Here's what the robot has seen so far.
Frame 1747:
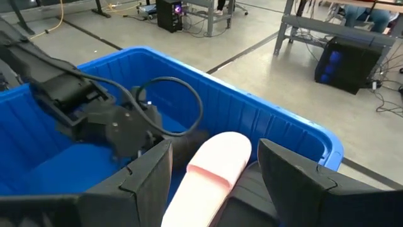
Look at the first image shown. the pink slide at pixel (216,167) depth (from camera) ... 0.388 meters
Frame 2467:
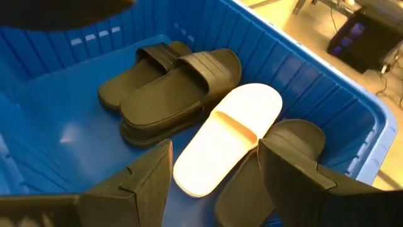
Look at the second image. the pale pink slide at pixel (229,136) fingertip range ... 0.249 meters
